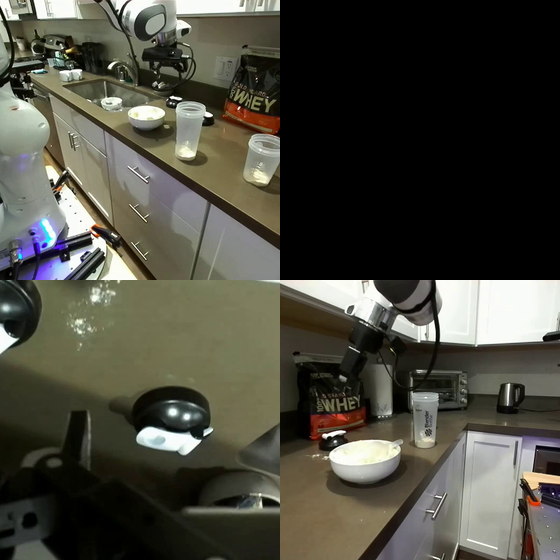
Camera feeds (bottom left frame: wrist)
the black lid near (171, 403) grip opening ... 10.0 cm
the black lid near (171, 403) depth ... 44.0 cm
